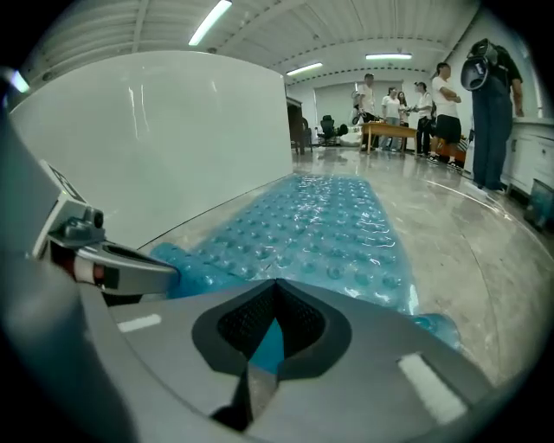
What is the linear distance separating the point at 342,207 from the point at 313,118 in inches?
240.12

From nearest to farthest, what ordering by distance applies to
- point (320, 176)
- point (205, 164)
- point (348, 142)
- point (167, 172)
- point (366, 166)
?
1. point (167, 172)
2. point (205, 164)
3. point (320, 176)
4. point (366, 166)
5. point (348, 142)

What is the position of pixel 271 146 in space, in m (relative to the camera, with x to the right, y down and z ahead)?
(-0.030, -0.347, 0.595)

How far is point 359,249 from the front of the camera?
0.682 ft

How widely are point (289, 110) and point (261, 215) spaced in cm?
198.4

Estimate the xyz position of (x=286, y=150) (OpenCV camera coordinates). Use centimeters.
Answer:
(5.3, -37.7, 69.4)

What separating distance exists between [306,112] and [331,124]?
4.873ft

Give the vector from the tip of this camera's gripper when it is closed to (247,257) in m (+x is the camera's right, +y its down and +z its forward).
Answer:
(-0.048, 0.020, 0.124)

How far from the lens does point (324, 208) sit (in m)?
0.349

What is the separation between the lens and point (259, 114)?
0.490 meters

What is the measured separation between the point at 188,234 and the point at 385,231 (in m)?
0.482

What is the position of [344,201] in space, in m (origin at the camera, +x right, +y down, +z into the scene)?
(0.204, -0.050, 0.370)

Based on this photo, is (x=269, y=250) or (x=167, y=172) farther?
(x=167, y=172)

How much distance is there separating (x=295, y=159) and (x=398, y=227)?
1.311m

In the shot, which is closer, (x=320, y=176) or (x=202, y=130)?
(x=202, y=130)

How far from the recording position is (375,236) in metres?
0.226

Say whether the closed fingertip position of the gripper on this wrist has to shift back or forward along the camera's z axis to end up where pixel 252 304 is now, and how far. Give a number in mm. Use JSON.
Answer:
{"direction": "back", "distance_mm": 29}

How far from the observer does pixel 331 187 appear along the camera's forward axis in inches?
18.93

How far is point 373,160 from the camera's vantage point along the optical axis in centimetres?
105.9

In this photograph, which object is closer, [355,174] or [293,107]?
[355,174]

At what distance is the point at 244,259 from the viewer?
0.228 m

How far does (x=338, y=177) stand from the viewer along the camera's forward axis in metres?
0.585

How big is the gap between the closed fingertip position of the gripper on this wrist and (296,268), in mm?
102

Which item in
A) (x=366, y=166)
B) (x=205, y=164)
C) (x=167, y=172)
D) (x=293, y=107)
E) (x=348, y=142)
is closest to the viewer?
(x=167, y=172)

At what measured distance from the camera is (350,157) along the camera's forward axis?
124.5cm

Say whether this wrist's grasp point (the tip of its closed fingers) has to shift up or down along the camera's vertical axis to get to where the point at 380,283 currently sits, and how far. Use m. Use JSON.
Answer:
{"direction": "down", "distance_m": 0.041}

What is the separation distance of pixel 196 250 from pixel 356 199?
1.493 feet
